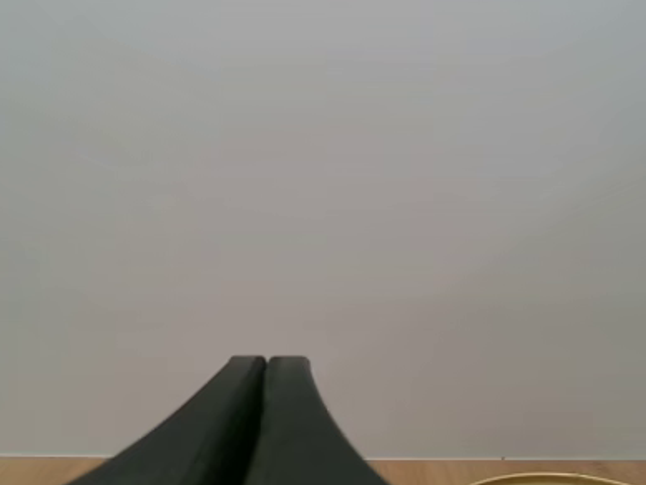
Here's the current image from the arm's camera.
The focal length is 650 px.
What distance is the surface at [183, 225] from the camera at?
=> 457 mm
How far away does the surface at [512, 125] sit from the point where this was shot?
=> 435 mm
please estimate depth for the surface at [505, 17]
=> 415 mm
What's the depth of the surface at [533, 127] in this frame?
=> 435 mm
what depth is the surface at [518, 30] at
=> 417 mm
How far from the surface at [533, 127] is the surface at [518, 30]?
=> 65 mm
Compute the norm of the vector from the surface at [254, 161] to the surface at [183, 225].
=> 68 mm
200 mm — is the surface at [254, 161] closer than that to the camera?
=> No
